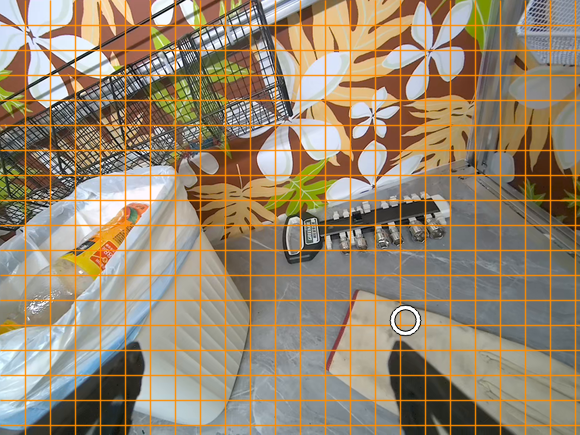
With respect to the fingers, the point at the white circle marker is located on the right.
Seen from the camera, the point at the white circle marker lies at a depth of 347 millimeters.
